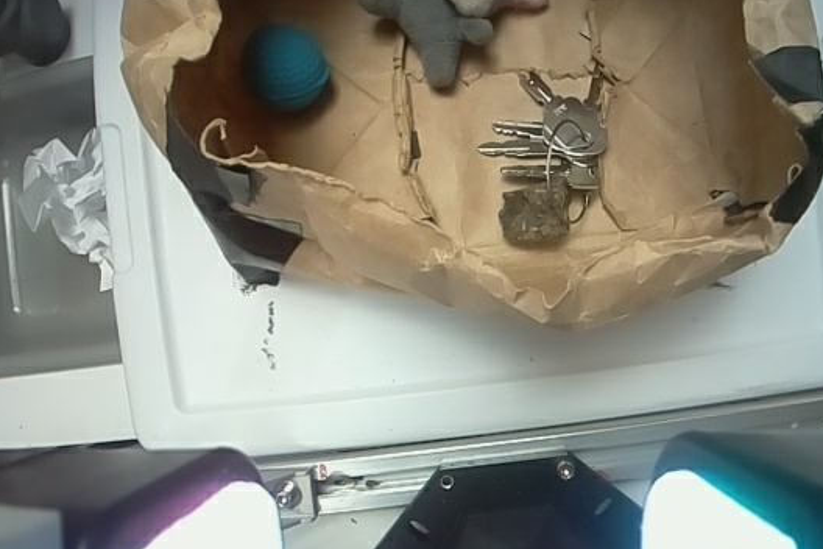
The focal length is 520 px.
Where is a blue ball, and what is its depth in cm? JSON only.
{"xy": [287, 67], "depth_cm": 23.8}
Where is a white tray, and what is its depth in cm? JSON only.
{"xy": [483, 370], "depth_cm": 27.1}
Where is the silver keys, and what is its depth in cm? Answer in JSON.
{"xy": [546, 139], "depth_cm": 26.5}
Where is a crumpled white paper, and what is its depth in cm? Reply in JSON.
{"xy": [66, 191], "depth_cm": 30.4}
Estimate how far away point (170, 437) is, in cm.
27.6
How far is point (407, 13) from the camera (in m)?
0.24
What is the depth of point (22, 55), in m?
0.28
